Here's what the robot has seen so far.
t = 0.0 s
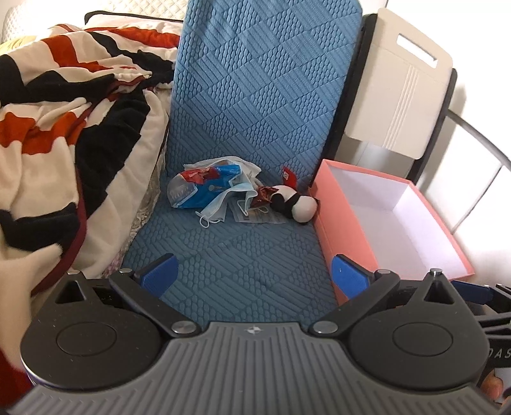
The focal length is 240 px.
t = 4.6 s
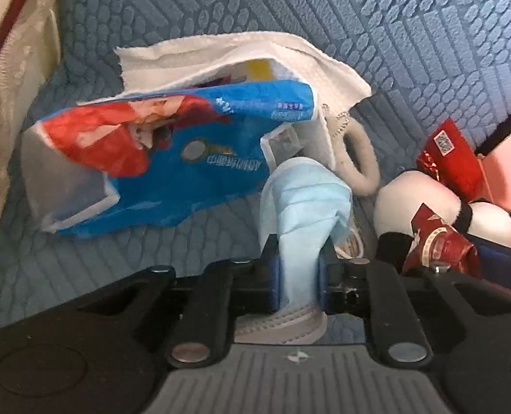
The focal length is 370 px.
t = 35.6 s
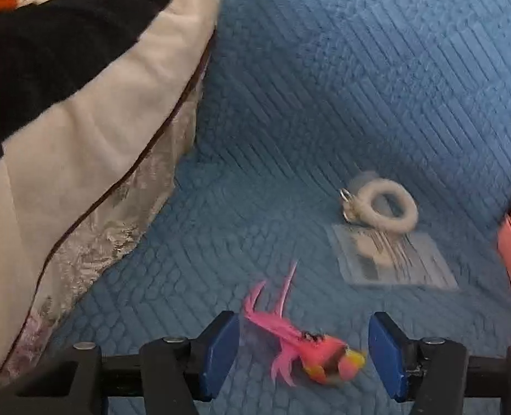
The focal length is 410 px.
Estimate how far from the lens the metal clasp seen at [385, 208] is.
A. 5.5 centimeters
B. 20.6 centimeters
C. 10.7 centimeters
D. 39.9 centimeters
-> D
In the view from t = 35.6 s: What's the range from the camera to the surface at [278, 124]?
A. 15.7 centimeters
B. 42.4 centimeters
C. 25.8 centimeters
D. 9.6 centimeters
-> B
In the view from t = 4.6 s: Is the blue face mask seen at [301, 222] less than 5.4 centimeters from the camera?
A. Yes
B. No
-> B
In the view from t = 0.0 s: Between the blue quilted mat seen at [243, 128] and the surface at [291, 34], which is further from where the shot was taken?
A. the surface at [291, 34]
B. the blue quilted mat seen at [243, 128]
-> B
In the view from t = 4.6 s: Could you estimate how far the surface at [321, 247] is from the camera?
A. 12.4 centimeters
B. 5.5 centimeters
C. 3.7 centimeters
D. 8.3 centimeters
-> A
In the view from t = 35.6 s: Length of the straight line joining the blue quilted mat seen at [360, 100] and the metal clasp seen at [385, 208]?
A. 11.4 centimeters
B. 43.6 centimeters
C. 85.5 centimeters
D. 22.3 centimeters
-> A
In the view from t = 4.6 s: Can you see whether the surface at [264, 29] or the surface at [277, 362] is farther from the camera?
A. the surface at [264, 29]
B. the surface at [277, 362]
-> A
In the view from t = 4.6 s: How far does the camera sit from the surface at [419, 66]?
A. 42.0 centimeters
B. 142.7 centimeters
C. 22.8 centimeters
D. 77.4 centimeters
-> C
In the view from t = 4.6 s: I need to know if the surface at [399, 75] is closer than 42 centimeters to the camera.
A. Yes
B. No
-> A
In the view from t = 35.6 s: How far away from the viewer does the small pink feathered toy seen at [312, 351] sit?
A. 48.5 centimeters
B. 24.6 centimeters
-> B
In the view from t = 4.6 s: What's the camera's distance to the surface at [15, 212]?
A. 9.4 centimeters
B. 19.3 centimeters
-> B
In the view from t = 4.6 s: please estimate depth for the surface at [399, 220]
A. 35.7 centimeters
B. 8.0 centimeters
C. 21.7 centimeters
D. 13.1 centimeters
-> C
